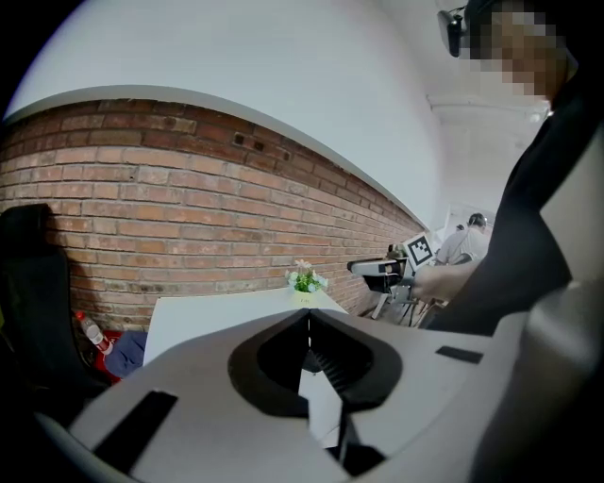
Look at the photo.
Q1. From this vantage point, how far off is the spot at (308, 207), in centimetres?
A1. 68.4 cm from the camera.

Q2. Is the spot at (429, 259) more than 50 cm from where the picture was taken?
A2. Nope

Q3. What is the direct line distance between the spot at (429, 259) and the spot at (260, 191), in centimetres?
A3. approx 57.8 cm

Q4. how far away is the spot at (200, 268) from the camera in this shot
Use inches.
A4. It's 19.2 in away.

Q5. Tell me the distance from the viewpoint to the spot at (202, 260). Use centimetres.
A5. About 48.5 cm from the camera.

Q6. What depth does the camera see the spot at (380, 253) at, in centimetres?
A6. Somewhere near 136.4 cm.

